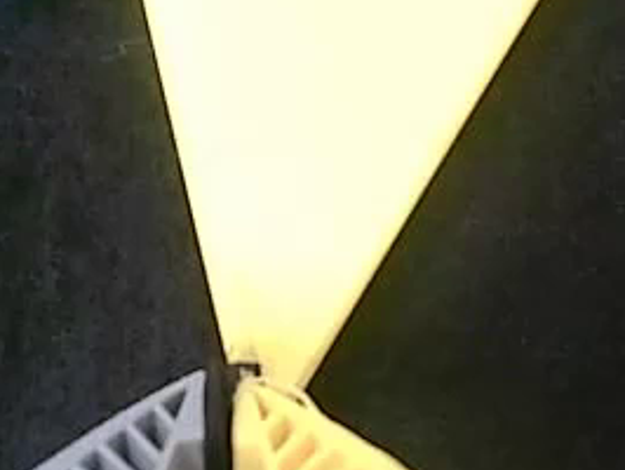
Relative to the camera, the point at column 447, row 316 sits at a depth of 13.8 cm.
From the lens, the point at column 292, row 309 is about 13.0 cm away.
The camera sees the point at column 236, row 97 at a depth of 13.3 cm.
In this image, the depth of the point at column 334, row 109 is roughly 13.2 cm.
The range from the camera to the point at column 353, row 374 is 13.6 cm.
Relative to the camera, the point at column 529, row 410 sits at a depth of 13.7 cm.
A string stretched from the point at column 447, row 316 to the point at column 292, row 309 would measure 2.1 cm.
